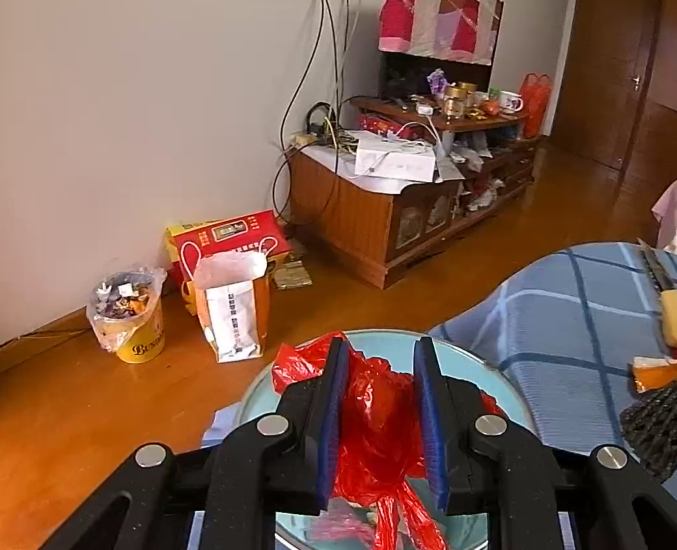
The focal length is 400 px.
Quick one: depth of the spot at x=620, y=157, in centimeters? About 303.1 cm from the camera.
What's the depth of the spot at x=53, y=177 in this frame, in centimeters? That's 87.6 cm.
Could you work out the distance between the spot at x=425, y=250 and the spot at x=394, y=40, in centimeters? Approximately 79.2 cm.
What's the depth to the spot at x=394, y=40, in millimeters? Depth: 1253 mm.
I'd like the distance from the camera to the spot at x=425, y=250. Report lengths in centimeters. I'd estimate 147.7 cm.
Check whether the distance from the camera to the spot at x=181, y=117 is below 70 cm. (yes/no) No.
